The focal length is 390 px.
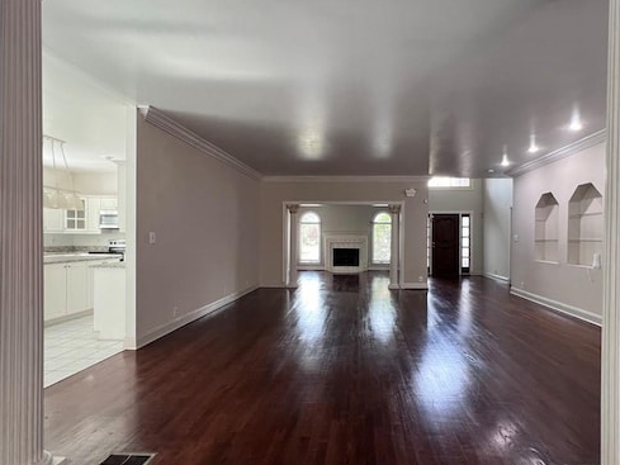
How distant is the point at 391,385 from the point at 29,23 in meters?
3.14

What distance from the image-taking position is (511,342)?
164 inches

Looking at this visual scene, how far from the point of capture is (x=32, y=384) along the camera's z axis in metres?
1.93

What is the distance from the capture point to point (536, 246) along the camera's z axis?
6716mm

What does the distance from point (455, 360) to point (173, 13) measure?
3598 mm

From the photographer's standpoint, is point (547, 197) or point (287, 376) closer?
point (287, 376)

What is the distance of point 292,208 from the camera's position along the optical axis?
29.6ft

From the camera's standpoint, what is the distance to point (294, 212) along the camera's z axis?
29.8 ft

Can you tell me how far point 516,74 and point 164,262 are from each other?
4153 millimetres

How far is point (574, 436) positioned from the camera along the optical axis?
2.16m

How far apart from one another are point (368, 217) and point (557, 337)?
30.1 feet

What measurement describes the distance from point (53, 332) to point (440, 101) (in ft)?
17.6

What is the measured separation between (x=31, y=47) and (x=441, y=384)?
10.9 ft

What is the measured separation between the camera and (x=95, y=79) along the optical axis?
3.58m

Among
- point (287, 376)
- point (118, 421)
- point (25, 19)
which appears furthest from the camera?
point (287, 376)

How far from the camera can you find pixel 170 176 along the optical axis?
195 inches

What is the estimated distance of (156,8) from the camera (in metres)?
2.41

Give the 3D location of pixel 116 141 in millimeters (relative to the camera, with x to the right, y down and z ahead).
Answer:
(-2678, -1271, 5720)

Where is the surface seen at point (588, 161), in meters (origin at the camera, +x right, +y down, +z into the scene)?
(3.91, -0.99, 5.06)

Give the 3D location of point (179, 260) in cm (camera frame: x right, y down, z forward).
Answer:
(-164, 36, 513)

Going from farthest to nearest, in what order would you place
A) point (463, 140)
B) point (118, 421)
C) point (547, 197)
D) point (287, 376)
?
1. point (547, 197)
2. point (463, 140)
3. point (287, 376)
4. point (118, 421)

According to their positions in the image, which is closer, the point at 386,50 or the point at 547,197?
the point at 386,50

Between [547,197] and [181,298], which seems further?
[547,197]
